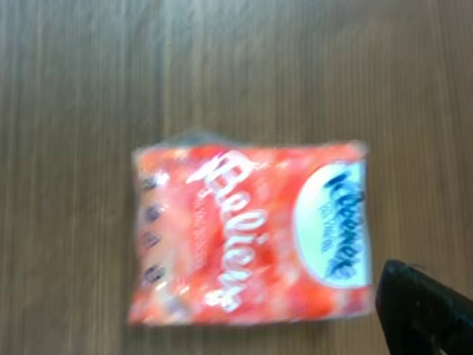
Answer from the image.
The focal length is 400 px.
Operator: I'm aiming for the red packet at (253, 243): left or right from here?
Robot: Right!
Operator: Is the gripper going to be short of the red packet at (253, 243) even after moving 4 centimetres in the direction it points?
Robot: No
